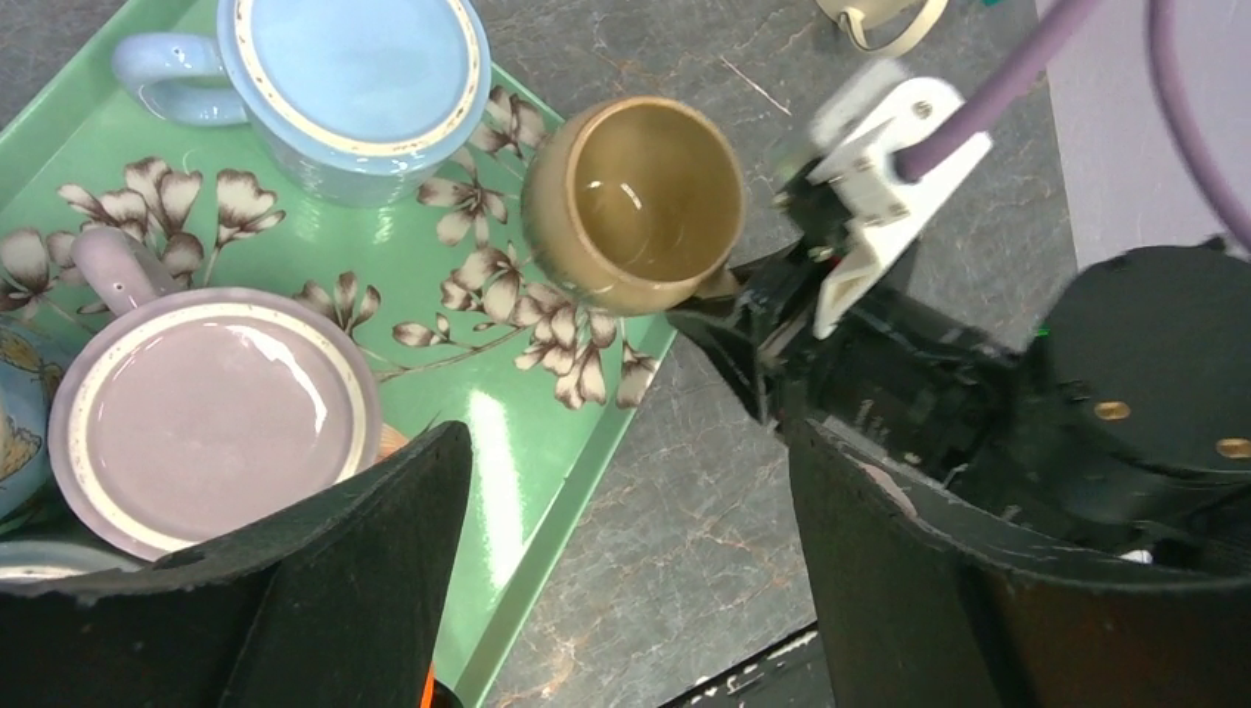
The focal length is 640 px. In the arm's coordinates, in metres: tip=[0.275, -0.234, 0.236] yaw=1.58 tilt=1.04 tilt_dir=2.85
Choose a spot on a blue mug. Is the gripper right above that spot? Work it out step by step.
Blue mug: pixel (33, 357)
Where the gripper would land: (447, 421)
Error right in the image ≈ -0.152 m
Error up in the image ≈ 0.025 m
Image right, in the arm's axes = (cos(yaw), sin(yaw)) = (cos(1.58), sin(1.58)) = (-0.009, 1.000)
Image up, in the arm's axes = (-sin(yaw), cos(yaw)) = (-1.000, -0.009)
Move = error right × image right + error up × image up = -0.152 × (-0.009, 1.000) + 0.025 × (-1.000, -0.009) = (-0.024, -0.152) m
Goal = tip + move = (0.275, -0.234) + (-0.024, -0.152) = (0.251, -0.386) m
Distance to move = √((-0.024)² + (-0.152)²) = 0.154 m
Lined up (within 0.02 m)? 0.154 ≥ 0.02, so no
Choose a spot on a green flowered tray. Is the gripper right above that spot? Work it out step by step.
Green flowered tray: pixel (502, 360)
Where the gripper would land: (447, 421)
Error right in the image ≈ 0.029 m
Error up in the image ≈ 0.035 m
Image right, in the arm's axes = (cos(yaw), sin(yaw)) = (cos(1.58), sin(1.58)) = (-0.009, 1.000)
Image up, in the arm's axes = (-sin(yaw), cos(yaw)) = (-1.000, -0.009)
Move = error right × image right + error up × image up = 0.029 × (-0.009, 1.000) + 0.035 × (-1.000, -0.009) = (-0.035, 0.029) m
Goal = tip + move = (0.275, -0.234) + (-0.035, 0.029) = (0.240, -0.205) m
Distance to move = √((-0.035)² + 0.029²) = 0.045 m
Lined up (within 0.02 m)? 0.045 ≥ 0.02, so no
